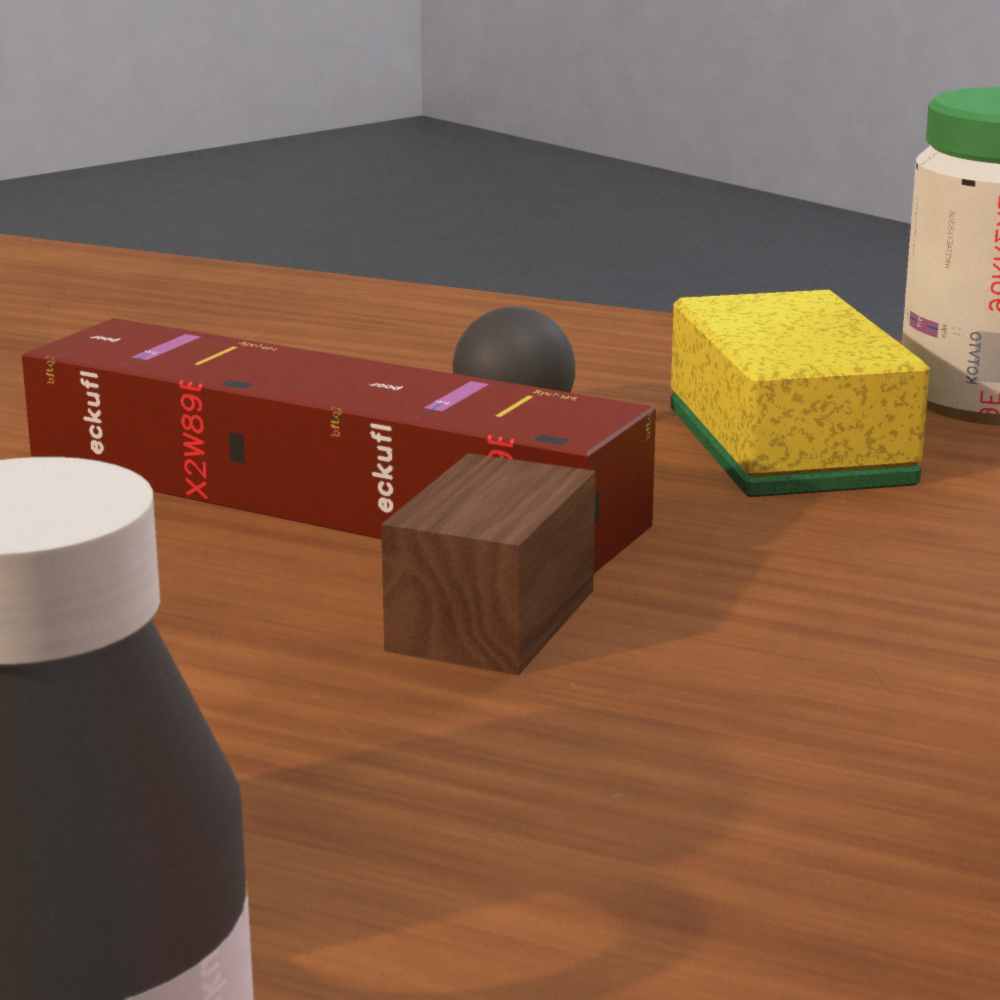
Out of the sponge seen at (x=798, y=393) and the block seen at (x=488, y=562), which is closer in? Answer: The block is the nearer one.
what is distance of the ball seen at (x=516, y=350) to the camera Answer: The ball seen at (x=516, y=350) sits about 0.62 metres away.
is point (x=507, y=660) further away than 0.8 metres from cam Answer: No.
Determine whether point (x=969, y=233) is located at a distance greater than 0.3 metres from the camera. Answer: Yes.
